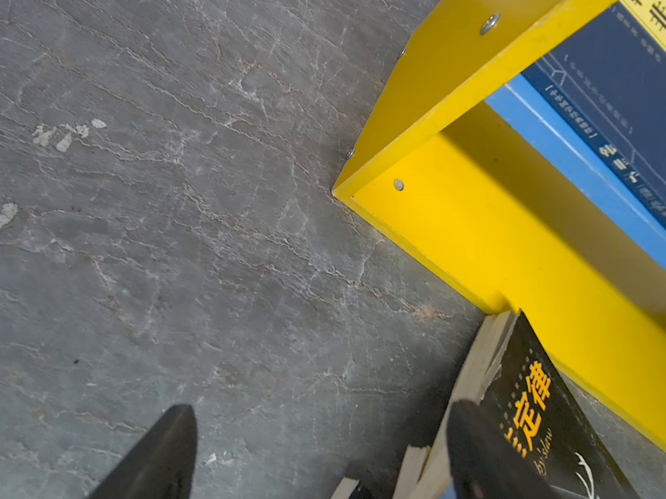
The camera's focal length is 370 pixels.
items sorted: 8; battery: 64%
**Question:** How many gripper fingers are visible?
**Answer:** Two gripper fingers are visible.

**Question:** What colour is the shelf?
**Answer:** The shelf is yellow.

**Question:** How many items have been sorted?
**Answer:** 8 items

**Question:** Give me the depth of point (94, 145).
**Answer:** 0.210 m

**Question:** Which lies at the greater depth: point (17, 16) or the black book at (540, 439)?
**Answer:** the black book at (540, 439)

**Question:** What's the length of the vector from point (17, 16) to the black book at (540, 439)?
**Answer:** 0.427 m

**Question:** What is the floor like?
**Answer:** It is a grey, stone-like floor with thin, light brown veins.

